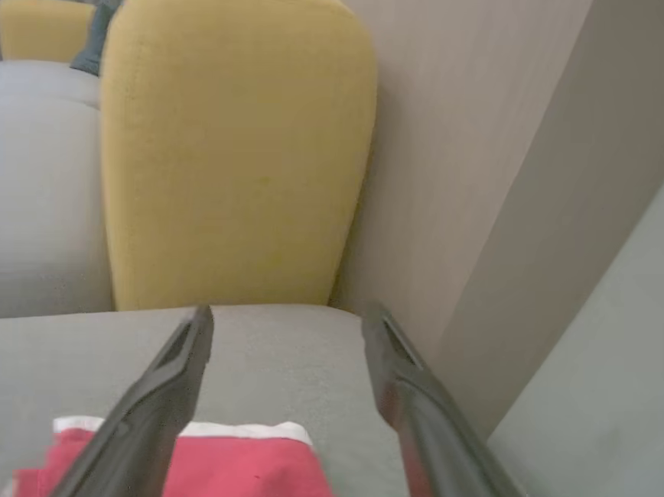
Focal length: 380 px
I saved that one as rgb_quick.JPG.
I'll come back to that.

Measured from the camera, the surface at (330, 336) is 38.5 cm away.
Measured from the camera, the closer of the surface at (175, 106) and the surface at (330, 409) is the surface at (330, 409).
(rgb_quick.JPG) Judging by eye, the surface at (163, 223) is 40.3 cm from the camera.
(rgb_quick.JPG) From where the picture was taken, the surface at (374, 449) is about 26.0 cm away.
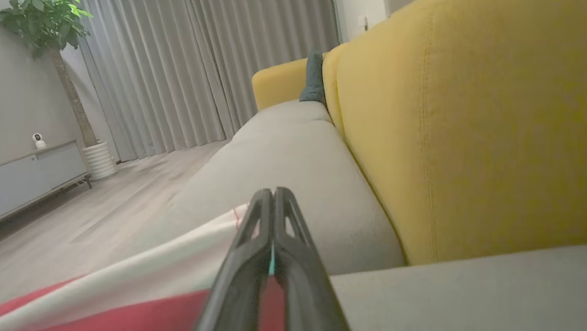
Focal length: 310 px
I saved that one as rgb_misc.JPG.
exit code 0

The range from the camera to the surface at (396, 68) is 45.2 cm.
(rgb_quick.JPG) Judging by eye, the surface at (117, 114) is 36.5 cm from the camera.
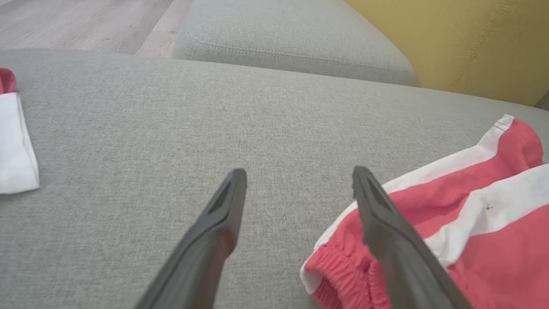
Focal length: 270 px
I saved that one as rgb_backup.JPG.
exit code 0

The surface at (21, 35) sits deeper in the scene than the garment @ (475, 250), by 96.2 cm.
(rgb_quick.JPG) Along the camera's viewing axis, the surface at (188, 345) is 8.5 cm out.
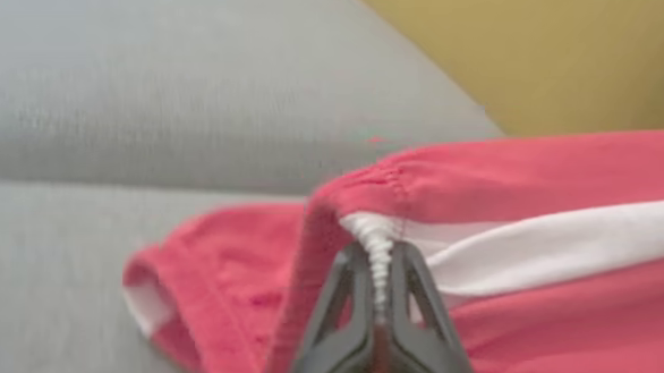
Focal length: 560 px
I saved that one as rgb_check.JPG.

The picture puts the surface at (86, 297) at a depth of 22.2 cm.
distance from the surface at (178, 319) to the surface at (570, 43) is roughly 57.1 cm
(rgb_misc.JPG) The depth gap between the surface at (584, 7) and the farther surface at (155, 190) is 194.4 cm.
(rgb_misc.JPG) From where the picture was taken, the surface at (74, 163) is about 273.6 cm away.
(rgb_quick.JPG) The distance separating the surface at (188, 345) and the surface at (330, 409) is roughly 22.8 cm.
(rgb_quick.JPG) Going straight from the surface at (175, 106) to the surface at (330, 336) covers 27.5 cm.
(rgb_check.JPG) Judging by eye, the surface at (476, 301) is 12.2 cm from the camera.
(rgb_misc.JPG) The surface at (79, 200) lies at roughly 252.8 cm from the camera.
